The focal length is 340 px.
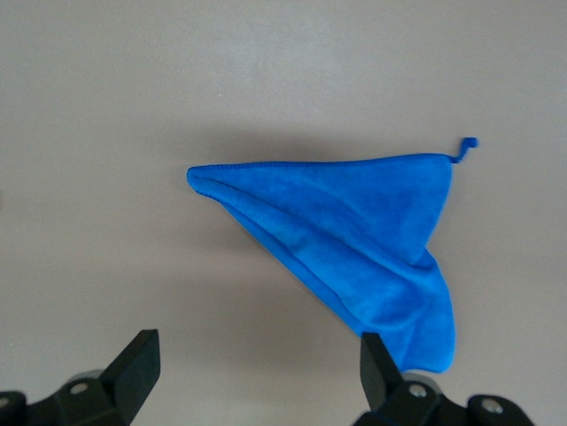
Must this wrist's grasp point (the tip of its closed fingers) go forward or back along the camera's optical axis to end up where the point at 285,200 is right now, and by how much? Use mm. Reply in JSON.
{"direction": "forward", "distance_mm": 190}

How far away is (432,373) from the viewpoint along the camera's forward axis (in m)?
0.428

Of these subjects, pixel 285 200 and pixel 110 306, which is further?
pixel 110 306

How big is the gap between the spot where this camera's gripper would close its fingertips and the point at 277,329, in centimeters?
25.4

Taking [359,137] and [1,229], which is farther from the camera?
[1,229]

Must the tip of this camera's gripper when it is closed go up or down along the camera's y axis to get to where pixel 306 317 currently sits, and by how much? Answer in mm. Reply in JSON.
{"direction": "down", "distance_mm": 61}

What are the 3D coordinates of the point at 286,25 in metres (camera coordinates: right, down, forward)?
(0.001, -0.170, 0.307)

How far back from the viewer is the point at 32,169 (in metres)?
0.346

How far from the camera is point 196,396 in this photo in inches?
17.12

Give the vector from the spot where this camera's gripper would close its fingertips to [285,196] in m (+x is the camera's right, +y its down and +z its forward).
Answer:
(0.011, -0.078, 0.189)

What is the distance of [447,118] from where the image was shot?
0.332m

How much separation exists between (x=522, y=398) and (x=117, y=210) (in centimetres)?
54.5

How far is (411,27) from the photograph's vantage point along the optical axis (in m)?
0.307

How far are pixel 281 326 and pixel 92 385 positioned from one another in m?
0.311

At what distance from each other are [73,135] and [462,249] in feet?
1.388

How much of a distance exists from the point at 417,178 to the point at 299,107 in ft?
0.457

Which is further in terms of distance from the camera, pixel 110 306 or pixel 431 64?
pixel 110 306

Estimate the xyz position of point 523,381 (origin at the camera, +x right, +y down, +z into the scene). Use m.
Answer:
(0.301, 0.211, 0.430)

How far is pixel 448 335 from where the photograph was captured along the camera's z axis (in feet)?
1.320

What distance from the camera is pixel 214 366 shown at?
42.0cm

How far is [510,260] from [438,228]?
9.4 cm

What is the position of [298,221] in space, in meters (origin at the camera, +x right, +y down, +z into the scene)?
(0.013, 0.007, 0.356)

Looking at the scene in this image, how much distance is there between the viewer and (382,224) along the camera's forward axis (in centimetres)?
36.2

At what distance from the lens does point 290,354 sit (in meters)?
0.417

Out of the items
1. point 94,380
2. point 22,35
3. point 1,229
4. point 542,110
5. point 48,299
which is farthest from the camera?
point 48,299

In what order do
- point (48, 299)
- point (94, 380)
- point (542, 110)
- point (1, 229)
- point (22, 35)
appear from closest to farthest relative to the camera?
point (94, 380)
point (22, 35)
point (542, 110)
point (1, 229)
point (48, 299)

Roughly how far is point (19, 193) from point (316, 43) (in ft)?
1.102
